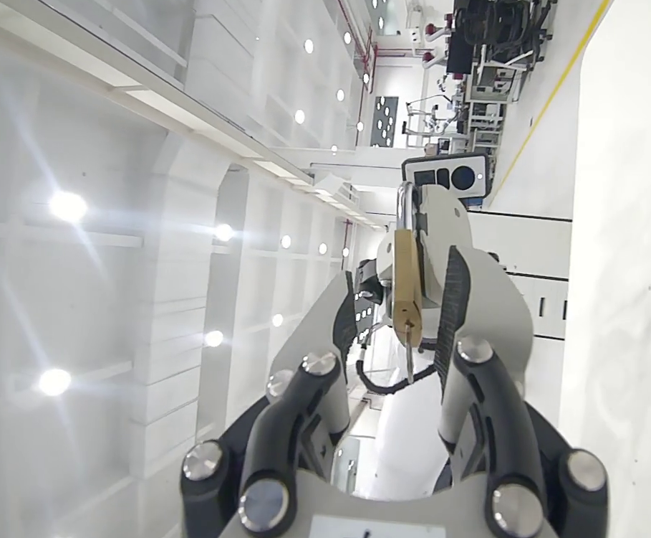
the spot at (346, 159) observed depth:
4.61 metres
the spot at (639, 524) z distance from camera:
0.24 metres
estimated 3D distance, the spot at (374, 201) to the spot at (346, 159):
1.50 metres
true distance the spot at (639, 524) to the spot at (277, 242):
4.78 metres
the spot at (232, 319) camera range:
4.21 metres
